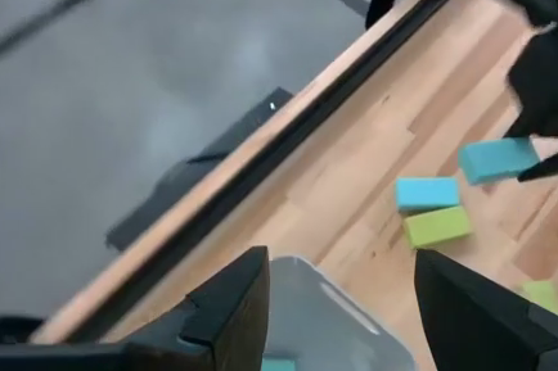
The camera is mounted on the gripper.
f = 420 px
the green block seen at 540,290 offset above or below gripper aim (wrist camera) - 159 mm down
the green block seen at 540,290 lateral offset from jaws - 199 mm right
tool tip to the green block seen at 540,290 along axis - 238 mm
